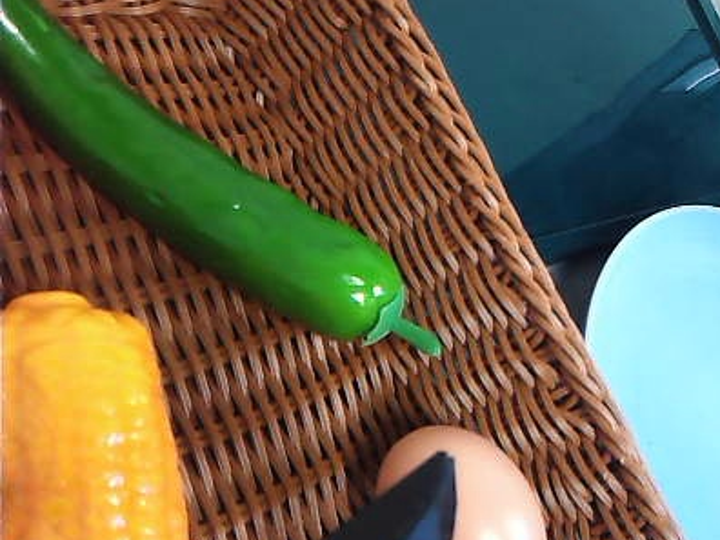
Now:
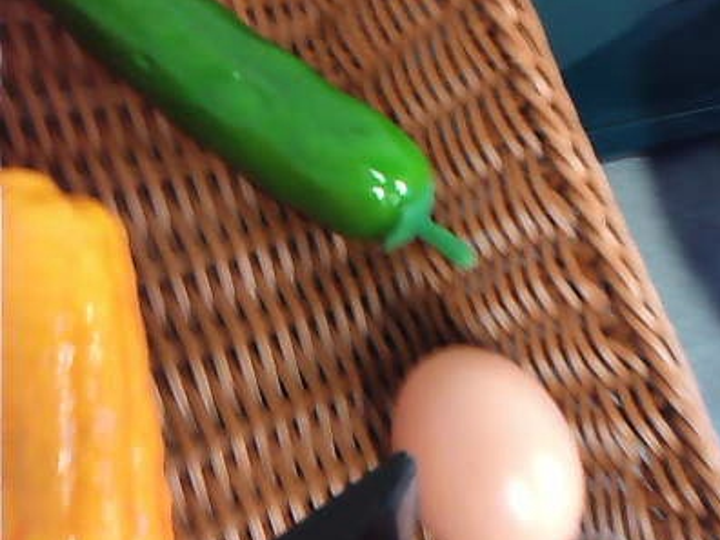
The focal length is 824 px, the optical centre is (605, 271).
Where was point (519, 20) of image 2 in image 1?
[469, 149]
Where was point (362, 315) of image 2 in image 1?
[341, 407]
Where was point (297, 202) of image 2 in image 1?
[287, 308]
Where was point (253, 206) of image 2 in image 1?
[243, 316]
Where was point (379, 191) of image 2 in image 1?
[359, 295]
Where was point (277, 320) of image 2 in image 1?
[268, 414]
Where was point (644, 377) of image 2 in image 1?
[593, 439]
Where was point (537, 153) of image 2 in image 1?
[490, 257]
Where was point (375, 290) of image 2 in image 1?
[351, 384]
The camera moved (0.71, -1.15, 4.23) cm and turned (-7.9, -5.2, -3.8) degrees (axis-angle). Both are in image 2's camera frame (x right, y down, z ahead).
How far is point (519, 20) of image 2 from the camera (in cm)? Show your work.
In image 1: (469, 149)
Lens distortion: small
Without the rotation = (469, 149) rotated by (7.9, 5.2, 3.8) degrees = (554, 25)
Disparity in x = 554 - 519 = 35 px
Pixels from centre = 554 - 605 = -51 px
Depth = (focal length * move right - pixels from centre * move ahead) / disparity = (824 * 0.71 - (-51) * 4.23) / 35 = (585.04 - (-215.73)) / 35 = 800.77 / 35 = 22.9 cm
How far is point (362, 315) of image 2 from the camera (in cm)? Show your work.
In image 1: (341, 407)
Lens distortion: small
Without the rotation = (341, 407) rotated by (7.9, 5.2, 3.8) degrees = (420, 276)
Disparity in x = 420 - 362 = 58 px
Pixels from centre = 420 - 605 = -185 px
Depth = (focal length * move right - pixels from centre * move ahead) / disparity = (824 * 0.71 - (-185) * 4.23) / 58 = (585.04 - (-782.55)) / 58 = 1367.59 / 58 = 23.6 cm
